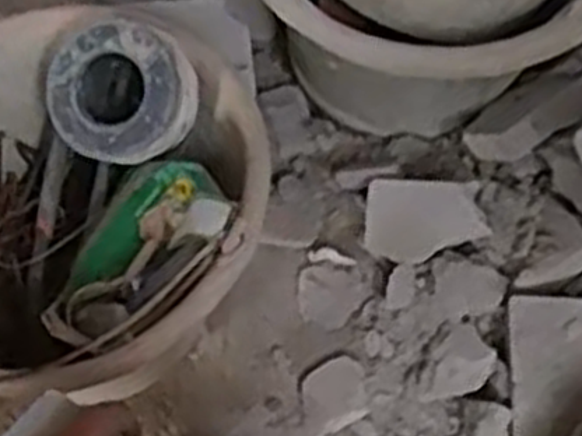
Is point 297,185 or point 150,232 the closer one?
point 150,232

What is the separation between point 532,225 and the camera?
2.441 ft

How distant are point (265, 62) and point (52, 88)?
0.242 m

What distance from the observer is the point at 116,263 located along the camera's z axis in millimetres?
623

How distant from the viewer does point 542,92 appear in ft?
2.615

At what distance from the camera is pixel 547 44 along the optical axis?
0.680 m

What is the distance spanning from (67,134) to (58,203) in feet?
0.190

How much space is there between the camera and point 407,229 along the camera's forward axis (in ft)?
2.470

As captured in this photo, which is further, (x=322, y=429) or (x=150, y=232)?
(x=322, y=429)

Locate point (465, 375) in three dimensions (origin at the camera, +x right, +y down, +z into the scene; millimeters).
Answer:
(108, 98, 708)

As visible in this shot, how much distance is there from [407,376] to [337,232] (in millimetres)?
120

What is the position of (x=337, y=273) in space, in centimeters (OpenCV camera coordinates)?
(3.2, 3.8, 76.6)

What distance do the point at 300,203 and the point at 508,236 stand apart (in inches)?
5.70

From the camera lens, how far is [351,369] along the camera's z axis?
0.730 meters

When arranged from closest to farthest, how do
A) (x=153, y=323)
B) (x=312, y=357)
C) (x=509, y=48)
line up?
(x=153, y=323)
(x=509, y=48)
(x=312, y=357)

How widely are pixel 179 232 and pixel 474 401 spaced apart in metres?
0.225

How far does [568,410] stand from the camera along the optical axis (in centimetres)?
68.0

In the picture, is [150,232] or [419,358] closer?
[150,232]

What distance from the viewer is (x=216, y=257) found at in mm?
593

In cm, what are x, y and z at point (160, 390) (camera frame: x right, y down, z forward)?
(-8.7, 11.4, 73.3)

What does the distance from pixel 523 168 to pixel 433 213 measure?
0.072 m

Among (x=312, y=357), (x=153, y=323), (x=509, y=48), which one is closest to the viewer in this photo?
(x=153, y=323)

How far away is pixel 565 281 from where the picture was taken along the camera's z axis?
0.721m
